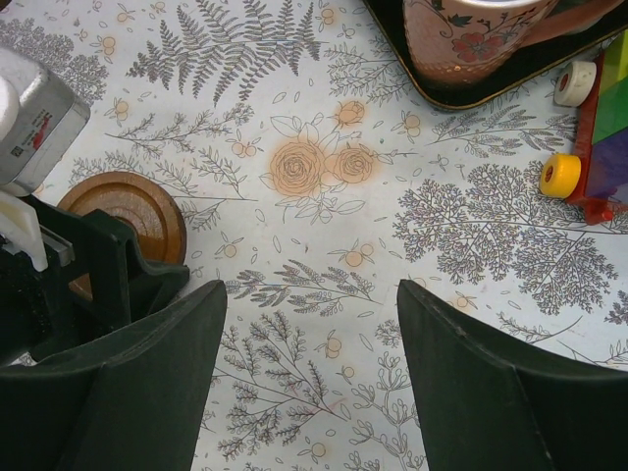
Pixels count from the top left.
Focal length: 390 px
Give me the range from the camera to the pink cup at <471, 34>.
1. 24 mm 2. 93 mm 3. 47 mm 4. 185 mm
4.
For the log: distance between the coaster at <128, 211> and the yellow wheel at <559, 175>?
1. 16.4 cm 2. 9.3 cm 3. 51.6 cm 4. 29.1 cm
4.
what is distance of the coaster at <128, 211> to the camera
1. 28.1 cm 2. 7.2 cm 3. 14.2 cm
1.
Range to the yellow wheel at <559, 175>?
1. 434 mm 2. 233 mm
2.
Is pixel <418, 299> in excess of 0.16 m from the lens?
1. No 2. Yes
1.
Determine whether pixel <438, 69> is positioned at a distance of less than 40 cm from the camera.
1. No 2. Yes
2.
